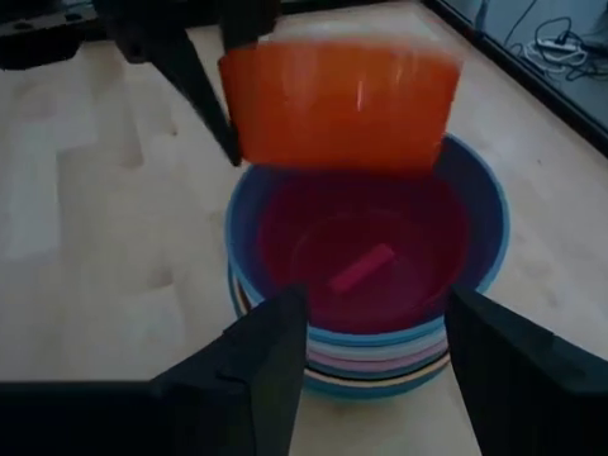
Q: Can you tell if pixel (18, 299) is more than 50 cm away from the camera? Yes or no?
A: no
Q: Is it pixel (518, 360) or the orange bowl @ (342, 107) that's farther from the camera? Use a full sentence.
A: Between pixel (518, 360) and the orange bowl @ (342, 107), the greater distance from the camera belongs to the orange bowl @ (342, 107).
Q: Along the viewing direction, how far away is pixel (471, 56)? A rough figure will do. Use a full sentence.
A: Pixel (471, 56) has a depth from the camera of 62 cm.
